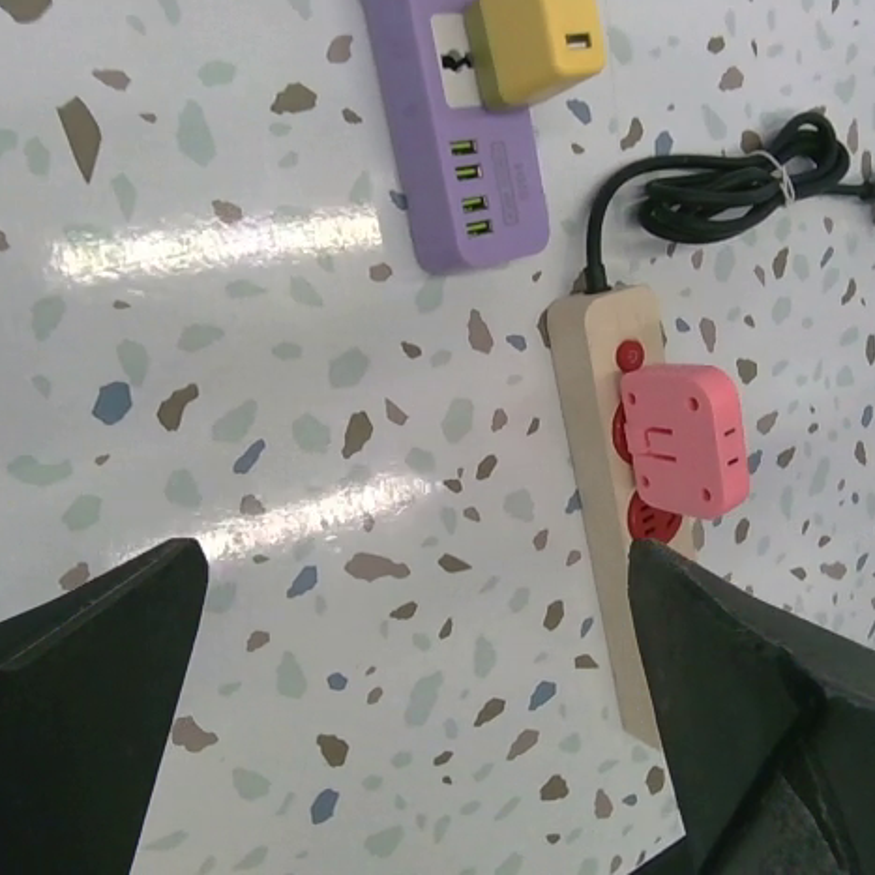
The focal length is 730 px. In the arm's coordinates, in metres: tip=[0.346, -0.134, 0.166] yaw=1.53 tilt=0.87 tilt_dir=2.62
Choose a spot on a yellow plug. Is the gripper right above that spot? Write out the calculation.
Yellow plug: pixel (538, 42)
Where the gripper would land: (233, 458)
Offset right in the picture ≈ 0.090 m
Offset up in the picture ≈ 0.149 m
Picture right, in the arm's axes = (cos(yaw), sin(yaw)) = (cos(1.53), sin(1.53)) = (0.041, 0.999)
Picture up, in the arm's axes = (-sin(yaw), cos(yaw)) = (-0.999, 0.041)
Move = offset right × picture right + offset up × picture up = 0.090 × (0.041, 0.999) + 0.149 × (-0.999, 0.041) = (-0.145, 0.096) m
Target = tip + move = (0.346, -0.134) + (-0.145, 0.096) = (0.201, -0.038) m
Length of the move = √((-0.145)² + 0.096²) = 0.174 m
Lined up (within 0.02 m)? 0.174 ≥ 0.02, so no
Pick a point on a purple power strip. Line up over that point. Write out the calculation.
Purple power strip: pixel (452, 162)
Where the gripper would land: (233, 458)
Offset right in the picture ≈ 0.078 m
Offset up in the picture ≈ 0.114 m
Picture right, in the arm's axes = (cos(yaw), sin(yaw)) = (cos(1.53), sin(1.53)) = (0.041, 0.999)
Picture up, in the arm's axes = (-sin(yaw), cos(yaw)) = (-0.999, 0.041)
Move = offset right × picture right + offset up × picture up = 0.078 × (0.041, 0.999) + 0.114 × (-0.999, 0.041) = (-0.111, 0.083) m
Target = tip + move = (0.346, -0.134) + (-0.111, 0.083) = (0.235, -0.051) m
Length of the move = √((-0.111)² + 0.083²) = 0.139 m
Lined up already (within 0.02 m)? 0.139 ≥ 0.02, so no
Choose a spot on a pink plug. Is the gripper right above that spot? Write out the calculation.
Pink plug: pixel (684, 439)
Where the gripper would land: (233, 458)
Offset right in the picture ≈ 0.172 m
Offset up in the picture ≈ 0.006 m
Picture right, in the arm's axes = (cos(yaw), sin(yaw)) = (cos(1.53), sin(1.53)) = (0.041, 0.999)
Picture up, in the arm's axes = (-sin(yaw), cos(yaw)) = (-0.999, 0.041)
Move = offset right × picture right + offset up × picture up = 0.172 × (0.041, 0.999) + 0.006 × (-0.999, 0.041) = (0.001, 0.172) m
Target = tip + move = (0.346, -0.134) + (0.001, 0.172) = (0.347, 0.038) m
Length of the move = √(0.001² + 0.172²) = 0.172 m
Lined up (within 0.02 m)? 0.172 ≥ 0.02, so no
